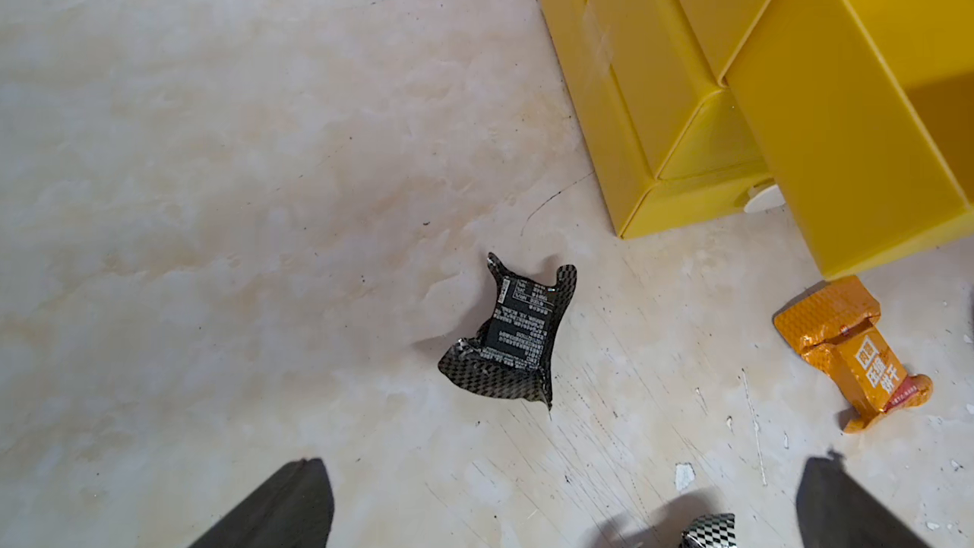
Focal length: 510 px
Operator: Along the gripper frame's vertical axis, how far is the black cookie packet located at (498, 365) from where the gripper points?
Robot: 4.3 inches down.
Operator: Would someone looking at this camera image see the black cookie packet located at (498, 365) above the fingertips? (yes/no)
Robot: Yes.
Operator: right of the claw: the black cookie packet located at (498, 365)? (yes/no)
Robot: No.
